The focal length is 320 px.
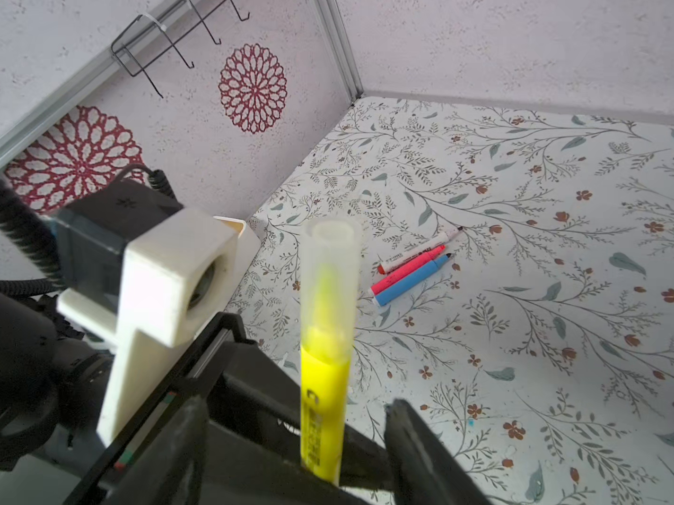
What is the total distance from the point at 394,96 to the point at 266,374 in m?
0.75

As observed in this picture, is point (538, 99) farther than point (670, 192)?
Yes

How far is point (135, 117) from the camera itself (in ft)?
1.74

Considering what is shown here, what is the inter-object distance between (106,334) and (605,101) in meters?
0.69

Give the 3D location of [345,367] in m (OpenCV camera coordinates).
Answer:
(0.002, 0.030, 0.090)

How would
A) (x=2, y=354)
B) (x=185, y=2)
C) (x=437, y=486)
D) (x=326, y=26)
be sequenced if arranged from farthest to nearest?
(x=326, y=26), (x=185, y=2), (x=2, y=354), (x=437, y=486)

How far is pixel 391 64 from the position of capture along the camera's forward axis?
0.72 metres

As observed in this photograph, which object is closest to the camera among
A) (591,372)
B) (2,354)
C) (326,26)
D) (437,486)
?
(437,486)

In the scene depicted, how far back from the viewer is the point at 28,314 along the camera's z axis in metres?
0.14

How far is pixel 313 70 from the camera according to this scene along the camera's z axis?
29.50 inches

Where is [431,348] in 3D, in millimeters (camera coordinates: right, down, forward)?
(112, 109, 412)

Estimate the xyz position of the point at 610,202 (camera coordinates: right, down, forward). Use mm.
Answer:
(331, -59, 433)

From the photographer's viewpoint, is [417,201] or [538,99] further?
[538,99]

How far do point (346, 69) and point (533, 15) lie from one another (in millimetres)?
416

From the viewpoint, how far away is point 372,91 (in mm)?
818

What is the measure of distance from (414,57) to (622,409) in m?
0.63

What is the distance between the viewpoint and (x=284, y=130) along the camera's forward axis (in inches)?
29.79

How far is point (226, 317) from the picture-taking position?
171 mm

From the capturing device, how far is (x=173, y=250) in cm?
8.4

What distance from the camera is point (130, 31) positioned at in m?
0.46

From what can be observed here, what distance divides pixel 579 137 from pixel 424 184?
21.4 centimetres

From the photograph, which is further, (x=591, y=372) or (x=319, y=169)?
(x=319, y=169)

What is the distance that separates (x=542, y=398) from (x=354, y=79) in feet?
2.44
